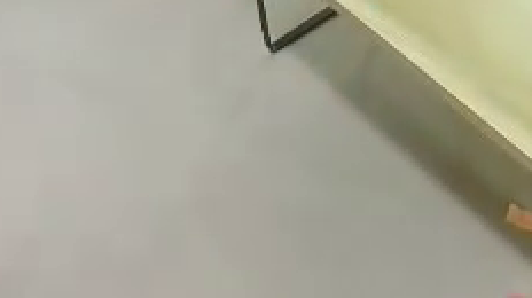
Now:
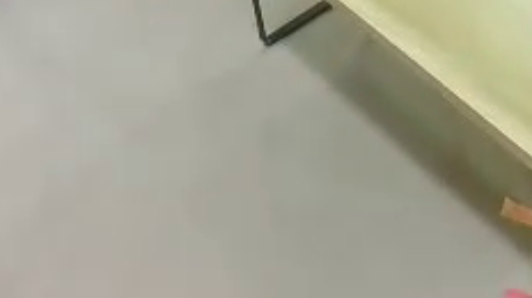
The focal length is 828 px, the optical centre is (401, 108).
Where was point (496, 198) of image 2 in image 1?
[500, 203]
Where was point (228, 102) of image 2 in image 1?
[233, 108]
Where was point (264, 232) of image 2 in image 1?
[269, 238]
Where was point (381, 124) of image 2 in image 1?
[386, 131]
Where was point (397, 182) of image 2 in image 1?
[402, 188]
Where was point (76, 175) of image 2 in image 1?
[82, 181]
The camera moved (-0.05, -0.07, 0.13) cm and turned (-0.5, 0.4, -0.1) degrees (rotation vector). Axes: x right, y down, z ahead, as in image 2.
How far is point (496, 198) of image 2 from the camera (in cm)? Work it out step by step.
Match in image 1: (500, 203)
Lens distortion: small
Corrected for the turn = (500, 203) rotated by (0.5, -0.4, 0.1) degrees = (494, 196)
Parallax in x = 494 - 496 = -2 px, too small to triangulate
Estimated depth ≈ 74.7 cm
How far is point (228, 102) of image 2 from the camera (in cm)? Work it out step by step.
Match in image 1: (233, 108)
Lens distortion: small
Corrected for the turn = (233, 108) rotated by (0.5, -0.4, 0.1) degrees = (227, 100)
Parallax in y = 100 - 102 = -2 px, too small to triangulate
Estimated depth ≈ 82.0 cm
